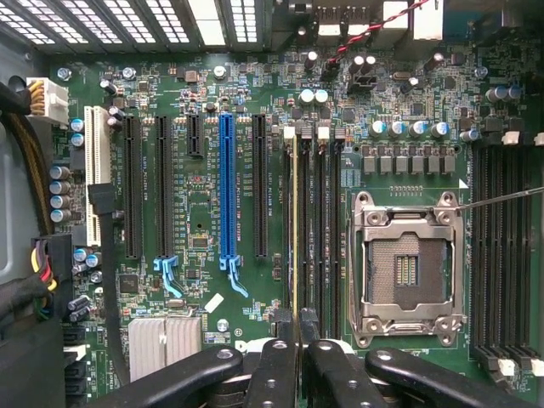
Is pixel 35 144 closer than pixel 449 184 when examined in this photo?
Yes

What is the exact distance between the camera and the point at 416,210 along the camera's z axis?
0.706 feet

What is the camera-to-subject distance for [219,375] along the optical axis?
9.0 cm

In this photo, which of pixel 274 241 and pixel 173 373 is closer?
pixel 173 373

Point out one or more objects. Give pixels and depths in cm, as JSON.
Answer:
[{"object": "motherboard", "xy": [203, 280], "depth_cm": 21.9}]

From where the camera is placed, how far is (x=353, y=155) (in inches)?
8.55

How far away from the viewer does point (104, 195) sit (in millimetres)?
198

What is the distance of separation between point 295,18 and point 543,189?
16.2 cm

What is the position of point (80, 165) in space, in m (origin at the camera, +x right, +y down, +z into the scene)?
(-0.121, -0.027, 0.211)

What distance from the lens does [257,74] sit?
0.707 ft

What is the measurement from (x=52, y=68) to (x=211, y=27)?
111 mm

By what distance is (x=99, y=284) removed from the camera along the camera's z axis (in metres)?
0.219

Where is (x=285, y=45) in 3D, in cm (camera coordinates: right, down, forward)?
(0.9, -10.5, 21.5)

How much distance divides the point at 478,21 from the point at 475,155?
0.084 meters

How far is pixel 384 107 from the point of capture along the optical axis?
217mm

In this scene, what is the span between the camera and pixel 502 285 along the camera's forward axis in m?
0.220

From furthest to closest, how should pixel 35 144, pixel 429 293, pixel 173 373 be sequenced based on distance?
pixel 429 293 → pixel 35 144 → pixel 173 373

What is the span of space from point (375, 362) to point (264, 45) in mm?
187
